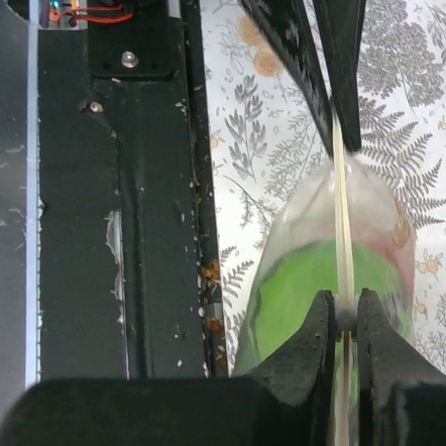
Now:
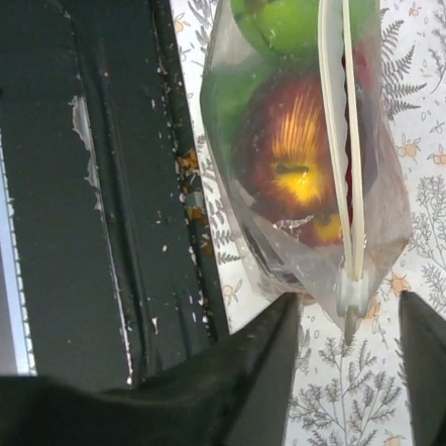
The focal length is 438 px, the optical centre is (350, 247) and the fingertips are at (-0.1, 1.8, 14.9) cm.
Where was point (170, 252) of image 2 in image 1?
[184, 367]
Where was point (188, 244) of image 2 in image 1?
[202, 360]
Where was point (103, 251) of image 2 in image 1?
[120, 366]
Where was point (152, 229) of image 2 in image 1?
[170, 343]
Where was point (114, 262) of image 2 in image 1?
[130, 377]
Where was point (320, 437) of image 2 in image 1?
out of view
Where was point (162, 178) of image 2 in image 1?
[184, 292]
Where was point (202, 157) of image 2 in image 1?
[224, 271]
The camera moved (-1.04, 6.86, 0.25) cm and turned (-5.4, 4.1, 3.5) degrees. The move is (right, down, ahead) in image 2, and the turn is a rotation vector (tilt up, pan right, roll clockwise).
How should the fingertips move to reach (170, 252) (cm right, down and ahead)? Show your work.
Match in image 1: (184, 367)
Lens distortion: small
Without the rotation = (184, 367) rotated by (5.4, -4.1, -3.5) degrees = (158, 337)
Shift in y = 337 - 252 = 85 px
Pixels from centre = 337 - 247 = 90 px
Depth = (focal length * move down - pixels from centre * move ahead) / shift = (438 * 6.86 - 90 * 0.25) / 85 = (3004.68 - 22.5) / 85 = 2982.18 / 85 = 35.1 cm
Right of the camera = (x - centre x) * depth / focal length = (170 - 350) * 35.1 / 438 = -14.4 cm
Down from the camera = (y - centre y) * depth / focal length = (252 - 247) * 35.1 / 438 = 0.4 cm
From the fingertips = (right, down, depth) - fingertips = (-14.4, 0.4, 35.1) - (-0.1, 1.8, 14.9) = (-14.3, -1.4, 20.2) cm
Between the fingers? no
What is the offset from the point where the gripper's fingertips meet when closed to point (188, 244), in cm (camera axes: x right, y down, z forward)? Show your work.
Match in image 1: (202, 360)
Lens distortion: small
Without the rotation = (202, 360) rotated by (5.4, -4.1, -3.5) degrees = (176, 329)
Shift in y = 329 - 244 = 85 px
Pixels from centre = 329 - 247 = 82 px
Depth = (focal length * move down - pixels from centre * move ahead) / shift = (438 * 6.86 - 82 * 0.25) / 85 = (3004.68 - 20.5) / 85 = 2984.18 / 85 = 35.1 cm
Right of the camera = (x - centre x) * depth / focal length = (188 - 350) * 35.1 / 438 = -13.0 cm
Down from the camera = (y - centre y) * depth / focal length = (244 - 247) * 35.1 / 438 = -0.2 cm
From the fingertips = (right, down, depth) - fingertips = (-13.0, -0.2, 35.1) - (-0.1, 1.8, 14.9) = (-12.9, -2.0, 20.2) cm
Between the fingers? no
